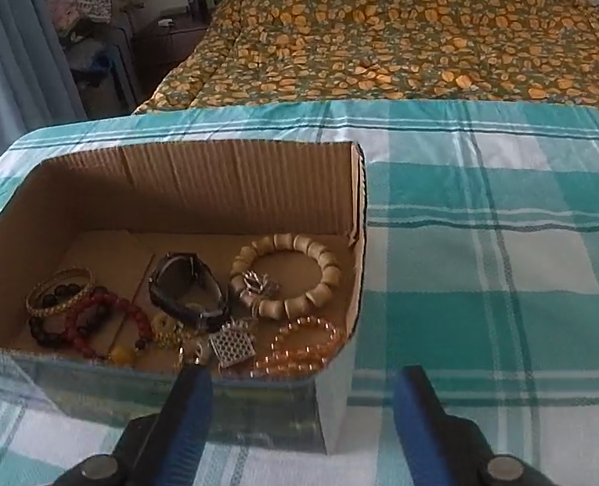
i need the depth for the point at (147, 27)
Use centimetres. 217.2 centimetres
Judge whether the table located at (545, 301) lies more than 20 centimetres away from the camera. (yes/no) yes
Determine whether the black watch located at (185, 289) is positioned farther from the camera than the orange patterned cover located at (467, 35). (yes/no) no
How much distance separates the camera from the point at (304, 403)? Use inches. 8.9 inches
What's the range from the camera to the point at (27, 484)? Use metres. 0.258 metres
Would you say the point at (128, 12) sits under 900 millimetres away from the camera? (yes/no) no
